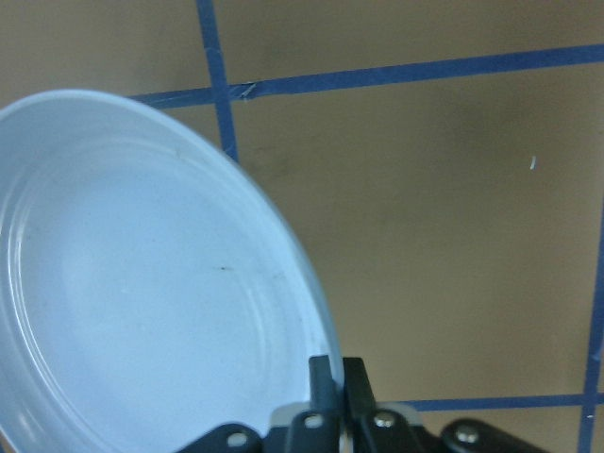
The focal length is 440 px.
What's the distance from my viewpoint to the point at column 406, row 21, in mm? 252 millimeters.
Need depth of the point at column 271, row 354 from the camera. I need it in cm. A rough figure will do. 17 centimeters.
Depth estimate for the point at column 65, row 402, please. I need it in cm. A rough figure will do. 21 centimeters.
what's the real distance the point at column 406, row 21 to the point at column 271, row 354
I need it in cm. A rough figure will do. 20 centimeters.
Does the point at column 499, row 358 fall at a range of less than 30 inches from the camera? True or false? True.
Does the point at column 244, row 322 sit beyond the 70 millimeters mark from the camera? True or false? True.
